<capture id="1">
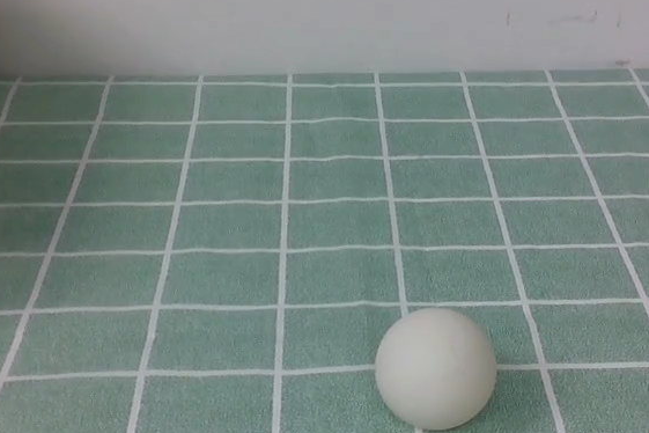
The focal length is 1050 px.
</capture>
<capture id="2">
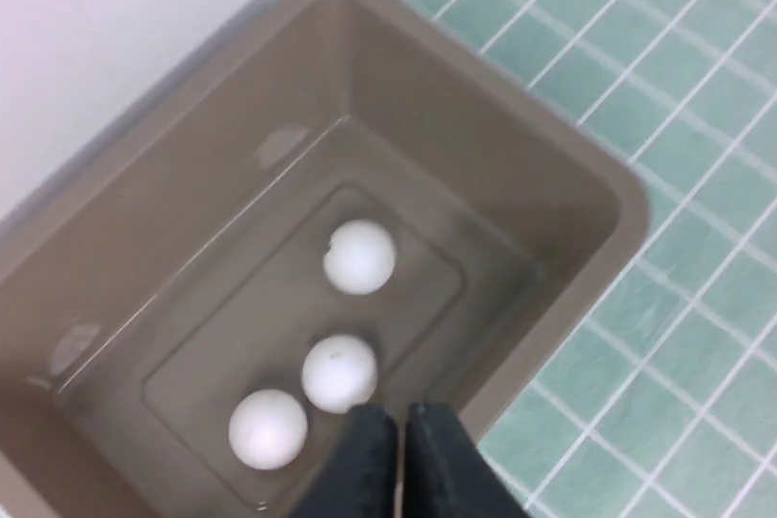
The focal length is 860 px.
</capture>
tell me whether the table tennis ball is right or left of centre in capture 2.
left
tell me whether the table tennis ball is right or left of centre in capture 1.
right
